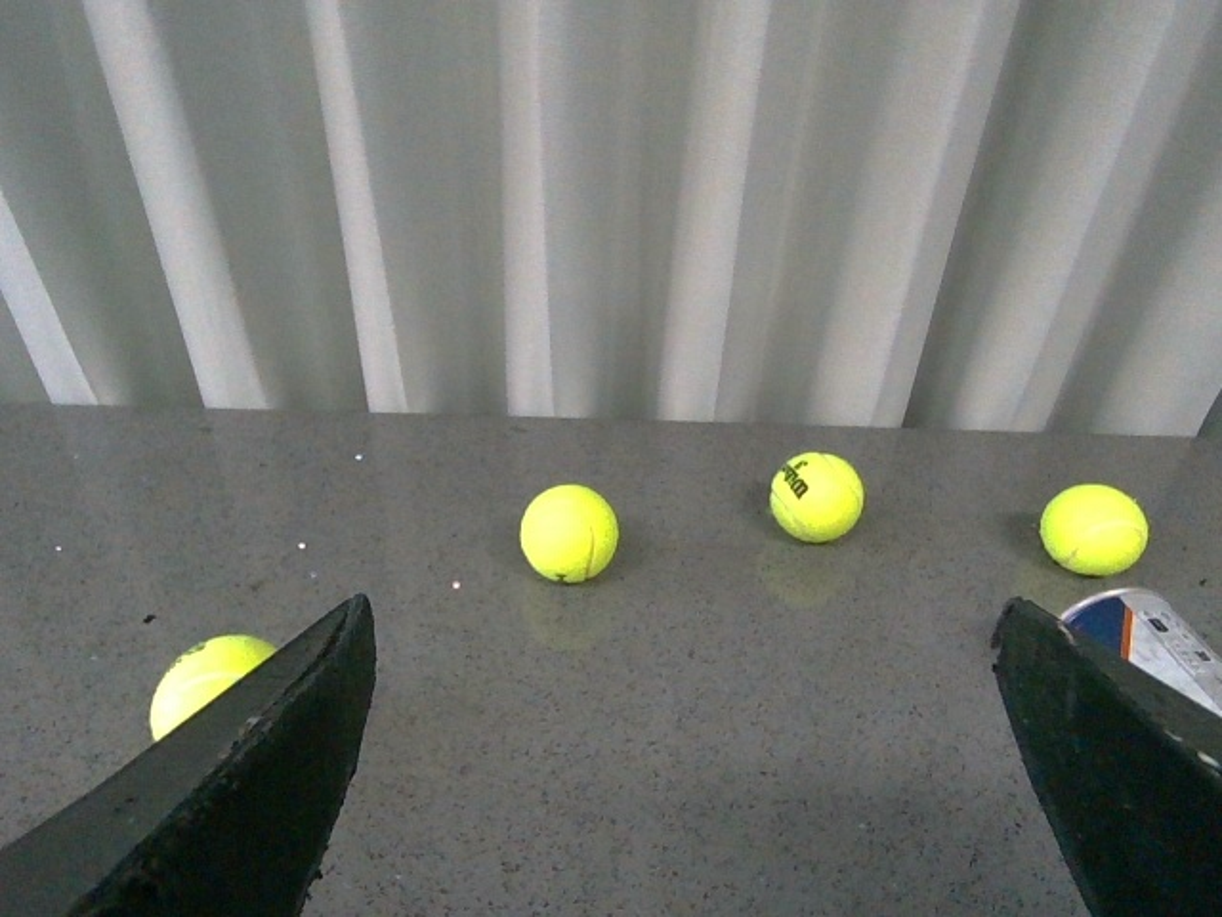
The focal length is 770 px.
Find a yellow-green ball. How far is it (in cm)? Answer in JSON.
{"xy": [1093, 526], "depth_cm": 53.8}
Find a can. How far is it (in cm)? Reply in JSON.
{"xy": [1135, 621], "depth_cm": 46.4}
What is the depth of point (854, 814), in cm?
38.7
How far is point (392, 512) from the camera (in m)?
0.592
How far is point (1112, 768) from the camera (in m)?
0.079
